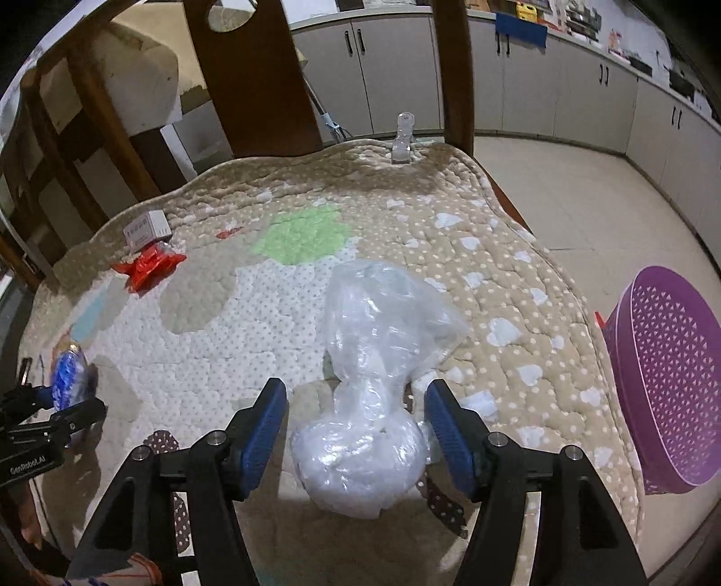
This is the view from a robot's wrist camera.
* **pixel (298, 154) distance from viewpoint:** 9.5 in
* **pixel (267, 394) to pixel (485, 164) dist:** 51.0 in
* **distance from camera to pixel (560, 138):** 43.1 in
